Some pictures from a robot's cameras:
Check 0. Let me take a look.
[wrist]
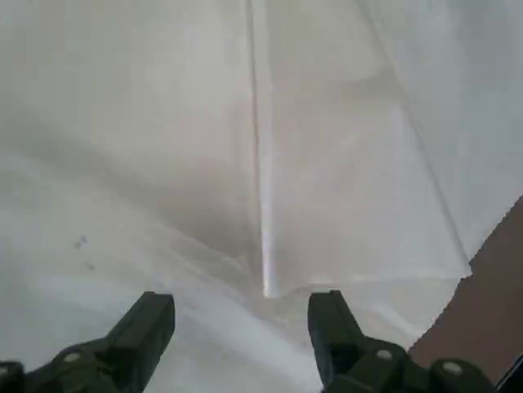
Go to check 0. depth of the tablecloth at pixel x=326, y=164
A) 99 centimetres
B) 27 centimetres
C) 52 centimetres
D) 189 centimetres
B) 27 centimetres
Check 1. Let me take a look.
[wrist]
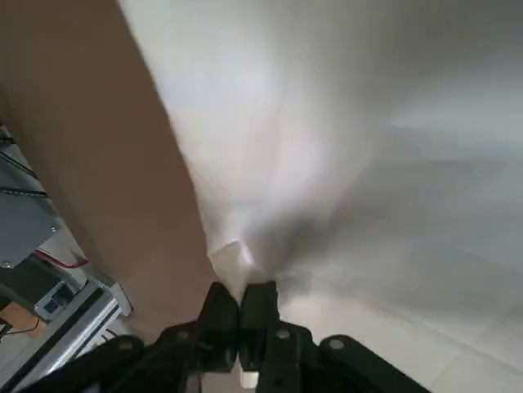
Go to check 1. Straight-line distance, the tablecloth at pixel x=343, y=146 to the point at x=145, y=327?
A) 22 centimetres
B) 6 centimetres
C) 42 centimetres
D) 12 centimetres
C) 42 centimetres
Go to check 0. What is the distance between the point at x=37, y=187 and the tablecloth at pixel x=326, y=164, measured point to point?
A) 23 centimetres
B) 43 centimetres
A) 23 centimetres
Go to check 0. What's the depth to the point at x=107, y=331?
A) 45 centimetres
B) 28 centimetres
B) 28 centimetres
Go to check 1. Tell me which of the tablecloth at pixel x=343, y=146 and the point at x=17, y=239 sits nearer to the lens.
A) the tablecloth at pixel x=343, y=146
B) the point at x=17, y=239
A) the tablecloth at pixel x=343, y=146
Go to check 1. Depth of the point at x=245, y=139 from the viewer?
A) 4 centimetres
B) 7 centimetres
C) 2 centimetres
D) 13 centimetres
D) 13 centimetres
